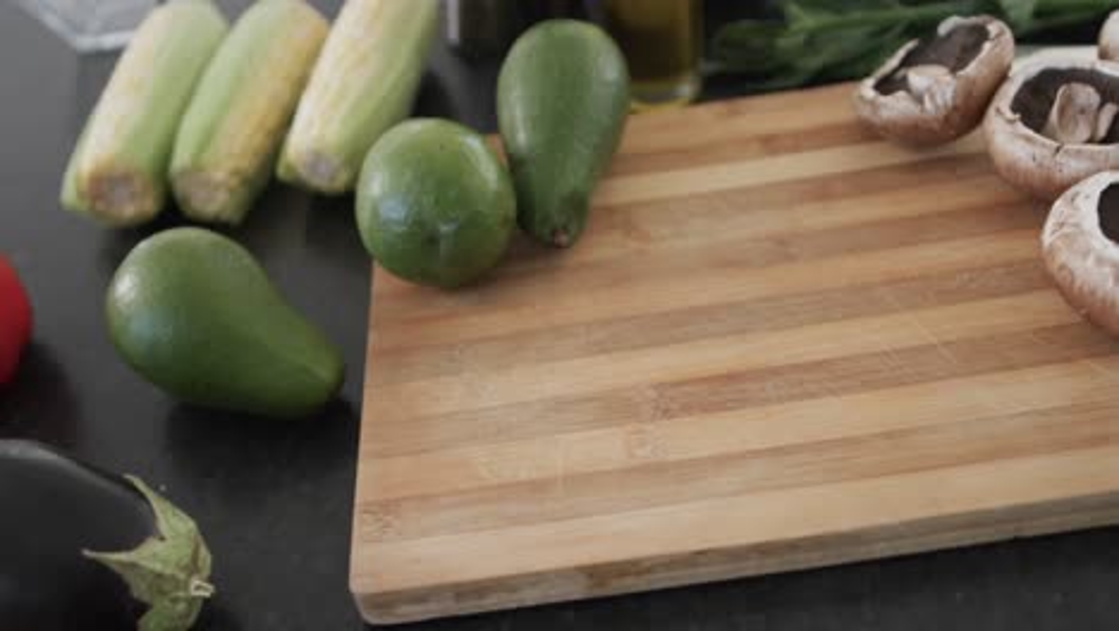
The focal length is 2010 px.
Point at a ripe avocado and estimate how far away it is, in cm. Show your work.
Location: (216, 328)
Opposite edges: (118, 268), (331, 397)
Apparent span = √((331 - 118)² + (397 - 268)²) = 249 px
Actual span ≈ 10.5 cm
Distance = focal length · actual span / apparent span = 2010 · 10.5 / 249 = 84.8 cm
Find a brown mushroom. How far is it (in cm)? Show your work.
Location: (938, 82)
Opposite edges: (871, 127), (1012, 34)
Apparent span = √((1012 - 871)² + (127 - 34)²) = 169 px
Actual span ≈ 7.9 cm
Distance = focal length · actual span / apparent span = 2010 · 7.9 / 169 = 94.0 cm
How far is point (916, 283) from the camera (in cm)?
88.0
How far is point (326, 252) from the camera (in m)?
0.985
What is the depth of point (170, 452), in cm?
87.8
